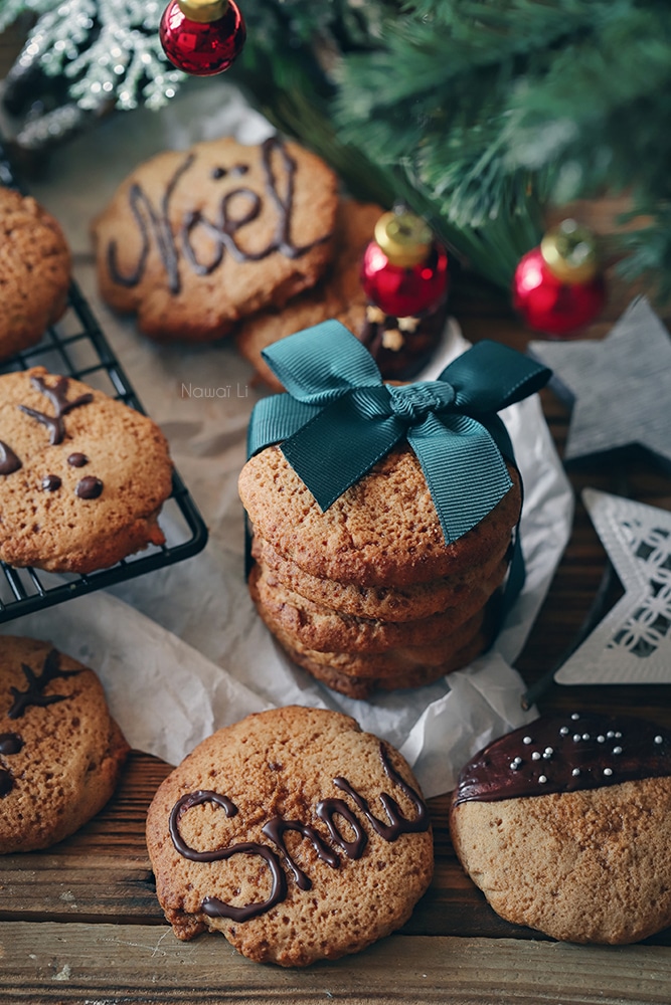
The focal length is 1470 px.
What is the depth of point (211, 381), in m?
0.528
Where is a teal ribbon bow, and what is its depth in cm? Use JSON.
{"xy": [389, 414], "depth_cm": 43.0}
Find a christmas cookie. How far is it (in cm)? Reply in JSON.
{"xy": [290, 837], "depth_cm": 41.9}
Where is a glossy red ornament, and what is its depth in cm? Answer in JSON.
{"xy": [558, 285], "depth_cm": 47.1}
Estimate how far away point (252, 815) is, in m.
0.421
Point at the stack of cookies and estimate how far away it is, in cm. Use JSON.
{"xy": [372, 574], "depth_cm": 41.0}
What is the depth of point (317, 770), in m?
0.430
